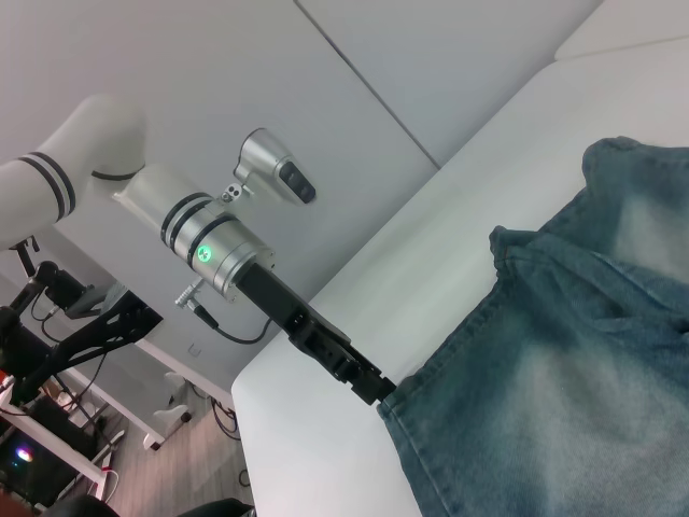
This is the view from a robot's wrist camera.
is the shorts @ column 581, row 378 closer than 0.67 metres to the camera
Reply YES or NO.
YES

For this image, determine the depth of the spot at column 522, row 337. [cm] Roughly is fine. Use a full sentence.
Measured from the camera, the spot at column 522, row 337 is 47 centimetres away.

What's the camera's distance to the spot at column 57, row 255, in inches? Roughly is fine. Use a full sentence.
The z-distance from the camera to the spot at column 57, row 255 is 83 inches.

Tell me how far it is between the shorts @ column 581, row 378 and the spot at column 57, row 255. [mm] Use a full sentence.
The spot at column 57, row 255 lies at a distance from the shorts @ column 581, row 378 of about 2028 millimetres.

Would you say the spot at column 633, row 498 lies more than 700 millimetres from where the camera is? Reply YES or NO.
NO

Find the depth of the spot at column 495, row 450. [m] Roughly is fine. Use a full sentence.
Along the camera's viewing axis, the spot at column 495, row 450 is 0.41 metres out.

